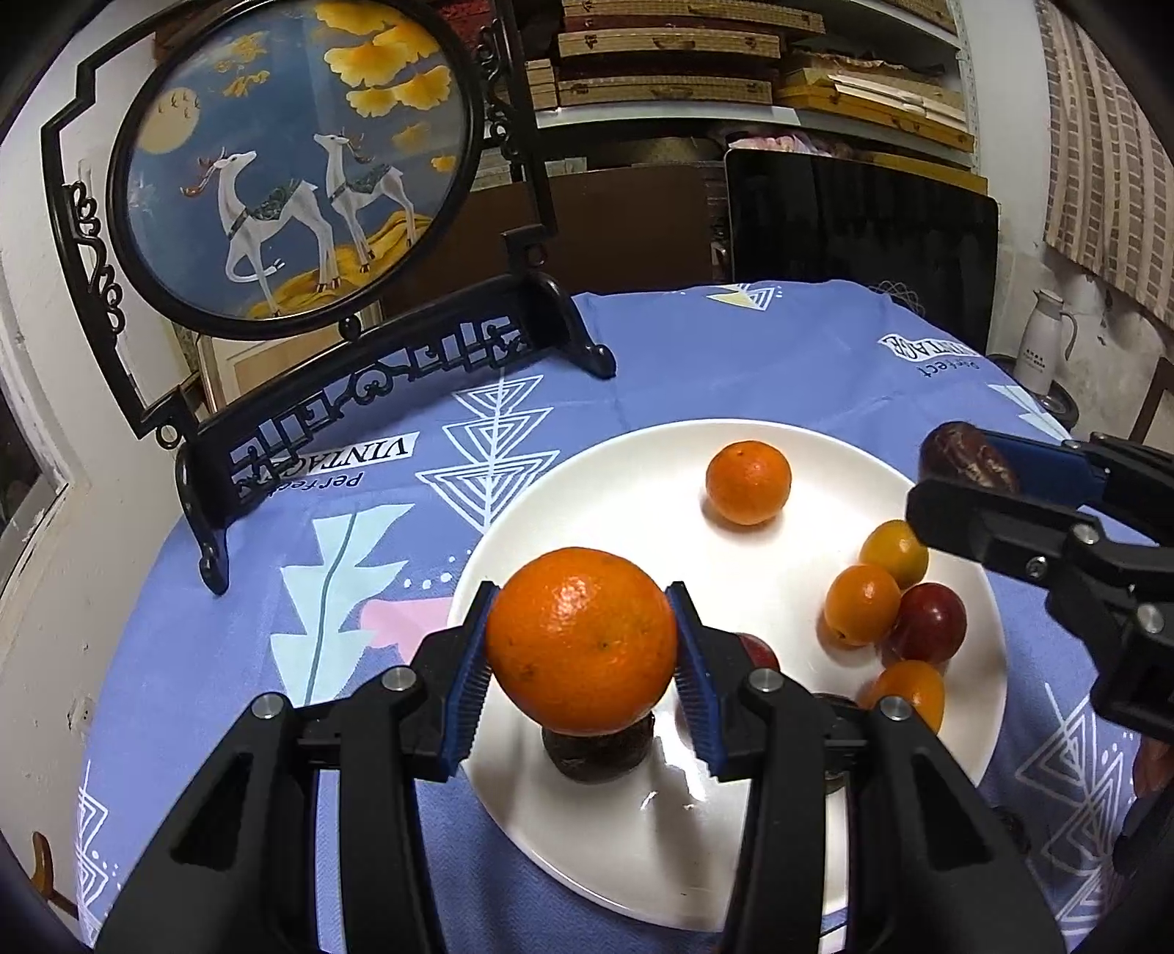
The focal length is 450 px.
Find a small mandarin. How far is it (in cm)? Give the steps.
Pixel: (748, 482)
Opposite edges: (748, 439), (748, 529)
Size in the image = 529 - 439 = 90 px
Physical size ~ 4.6 cm
Distance from the camera = focal length * physical size / size in the image = 450 * 4.6 / 90 = 23.0 cm
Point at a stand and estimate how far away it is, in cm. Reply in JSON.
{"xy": [294, 154], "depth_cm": 20.8}
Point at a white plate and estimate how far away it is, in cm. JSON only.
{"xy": [631, 476], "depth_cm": 25.3}
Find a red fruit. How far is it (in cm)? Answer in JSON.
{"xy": [930, 621], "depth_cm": 13.7}
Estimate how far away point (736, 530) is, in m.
0.23
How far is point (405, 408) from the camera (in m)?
0.38
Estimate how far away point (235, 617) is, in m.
0.23
